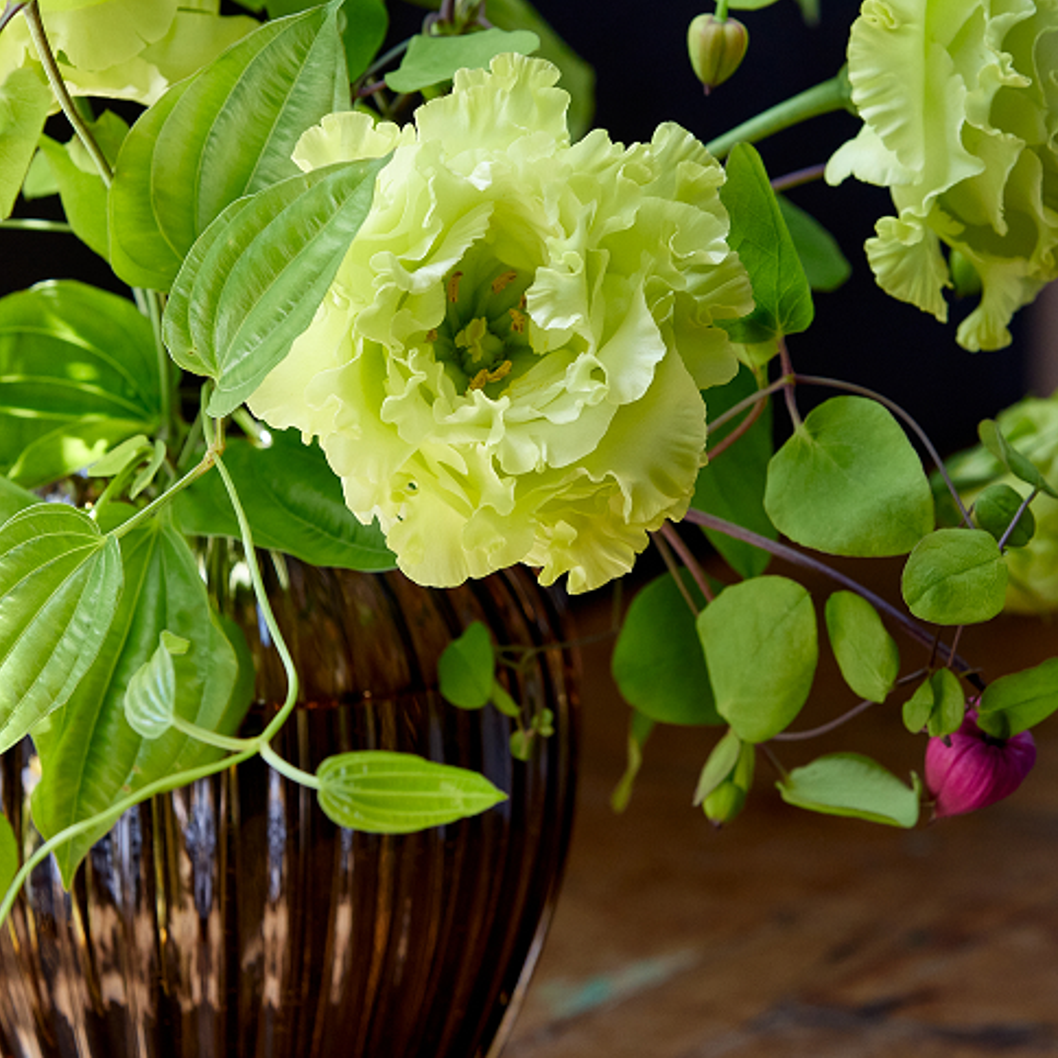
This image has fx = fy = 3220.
**Question:** What distance is point (36, 394) from the camera at? Say it as you would aloud.
**Answer:** six hundred nine millimetres

**Question:** Need depth of the green lisianthus flower @ (516, 333) from the camera. Say it as you would aloud.
**Answer:** five hundred thirty-two millimetres

**Question:** what depth is the flower center @ (484, 324) at
Say it as you would aloud.
**Answer:** five hundred thirty-three millimetres

**Question:** What's the distance to point (62, 619) from the camera position? Say it as you would aloud.
**Answer:** five hundred thirty-five millimetres

**Question:** What is the distance between the camera and point (191, 700)? Say it as you would aloud.
**Answer:** five hundred forty-seven millimetres

**Question:** What depth would a depth sensor at the camera report for point (86, 418)? Say it as you would aloud.
**Answer:** six hundred ten millimetres

**Question:** How far does the green lisianthus flower @ (516, 333) sit from point (62, 619)? Say it as you would aloud.
**Answer:** eighty-nine millimetres

**Question:** How far do you reckon the flower center @ (484, 324) is from point (36, 394)? Say it as you would aloud.
**Answer:** one hundred fifteen millimetres

